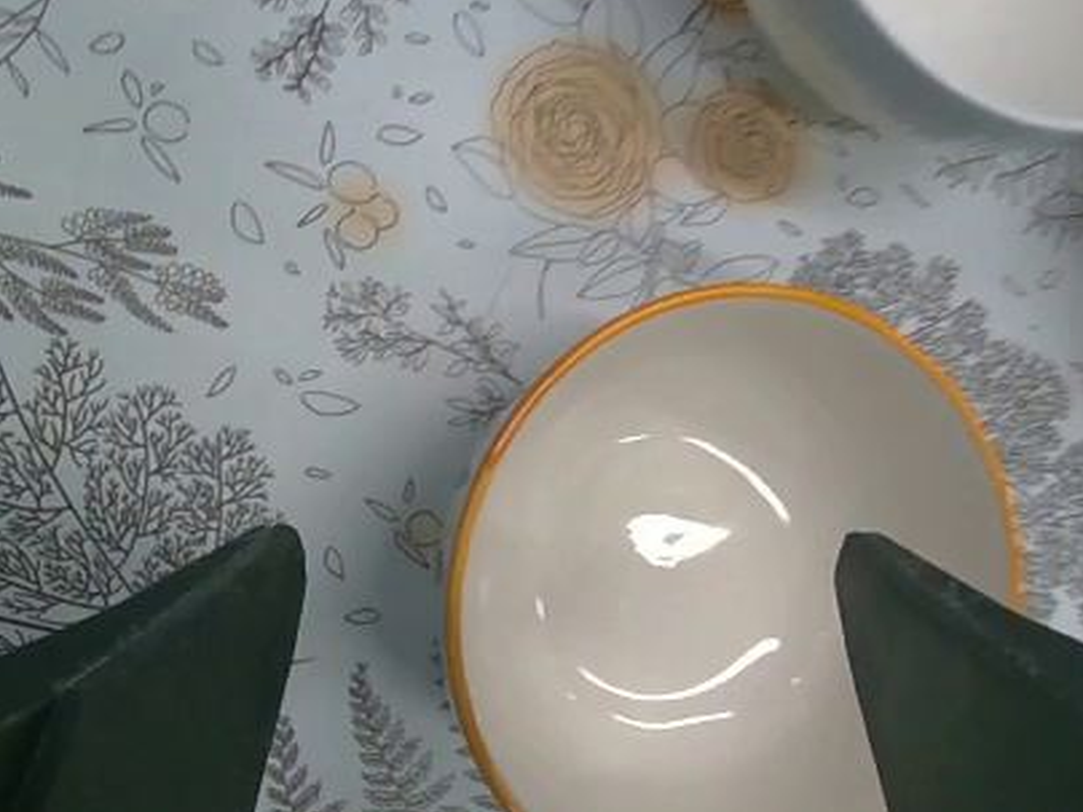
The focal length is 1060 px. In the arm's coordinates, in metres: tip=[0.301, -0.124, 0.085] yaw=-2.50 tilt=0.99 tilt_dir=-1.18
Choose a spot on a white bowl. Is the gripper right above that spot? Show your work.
White bowl: pixel (647, 663)
Going straight down, the gripper lands at: (444, 540)
Gap right in the picture ~ 0.045 m
Gap up in the picture ~ -0.028 m
Picture right, in the arm's axes = (cos(yaw), sin(yaw)) = (cos(-2.50), sin(-2.50)) = (-0.801, -0.598)
Picture up, in the arm's axes = (-sin(yaw), cos(yaw)) = (0.598, -0.801)
Move = gap right * picture right + gap up * picture up = 0.045 * (-0.801, -0.598) + (-0.028) * (0.598, -0.801) = (-0.053, -0.004) m
New position = tip + move = (0.301, -0.124) + (-0.053, -0.004) = (0.248, -0.128) m
Length of the move = sqrt((-0.053)**2 + (-0.004)**2) = 0.053 m
Lined up (within 0.02 m)? 0.053 >= 0.02, so no
